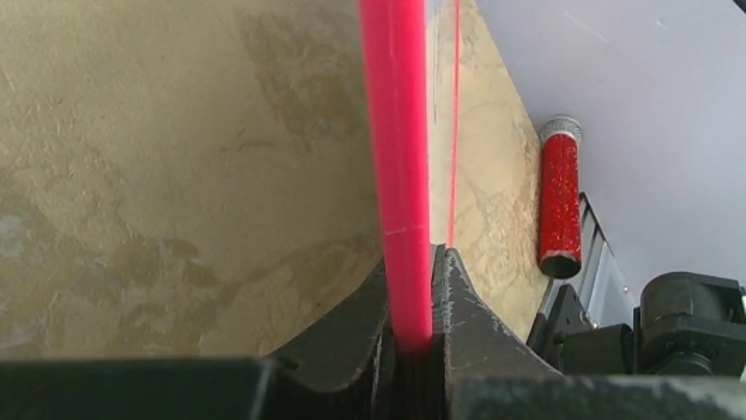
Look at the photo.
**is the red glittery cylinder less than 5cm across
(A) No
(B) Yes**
(B)

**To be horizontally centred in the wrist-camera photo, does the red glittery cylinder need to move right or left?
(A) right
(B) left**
(B)

